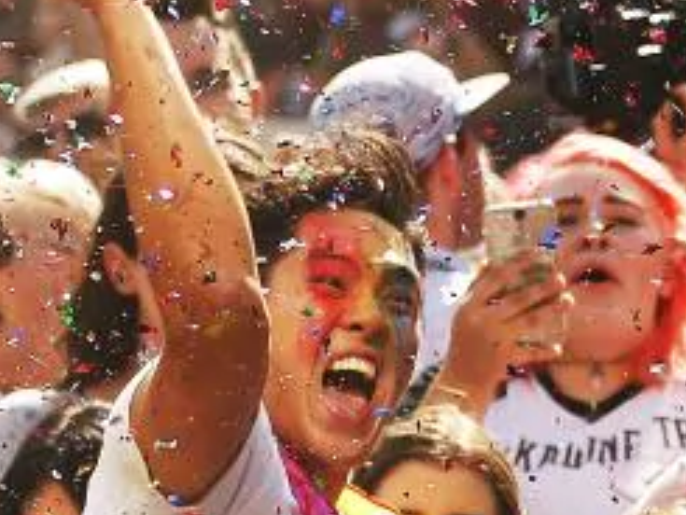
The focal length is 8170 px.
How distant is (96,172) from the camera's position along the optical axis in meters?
12.0

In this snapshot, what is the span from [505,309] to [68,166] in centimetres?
77

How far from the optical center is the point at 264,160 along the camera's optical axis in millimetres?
8718

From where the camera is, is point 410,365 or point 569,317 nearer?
point 410,365

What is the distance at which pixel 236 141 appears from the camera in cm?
878

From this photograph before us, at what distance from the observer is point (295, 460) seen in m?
8.49

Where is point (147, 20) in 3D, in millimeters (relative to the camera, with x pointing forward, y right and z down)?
(7998, -192, -232)

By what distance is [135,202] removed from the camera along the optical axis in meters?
7.85

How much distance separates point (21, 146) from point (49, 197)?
0.94m

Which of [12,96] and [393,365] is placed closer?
[393,365]

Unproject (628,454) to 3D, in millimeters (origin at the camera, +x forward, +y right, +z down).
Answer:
(12120, 424, 293)

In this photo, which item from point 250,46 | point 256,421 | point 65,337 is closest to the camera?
point 256,421

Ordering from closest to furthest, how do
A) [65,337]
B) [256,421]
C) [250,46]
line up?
[256,421] → [65,337] → [250,46]

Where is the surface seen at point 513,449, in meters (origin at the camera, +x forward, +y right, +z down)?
(12.20, 0.26, 0.29)

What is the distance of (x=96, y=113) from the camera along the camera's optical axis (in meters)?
12.1

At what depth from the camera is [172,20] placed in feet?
39.4

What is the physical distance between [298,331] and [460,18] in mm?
5082

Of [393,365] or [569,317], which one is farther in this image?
[569,317]

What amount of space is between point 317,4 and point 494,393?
3.20ft

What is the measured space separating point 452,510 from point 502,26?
2600 mm

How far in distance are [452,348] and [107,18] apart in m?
3.91

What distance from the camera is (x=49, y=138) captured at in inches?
487

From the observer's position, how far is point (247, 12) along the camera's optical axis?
44.6 ft
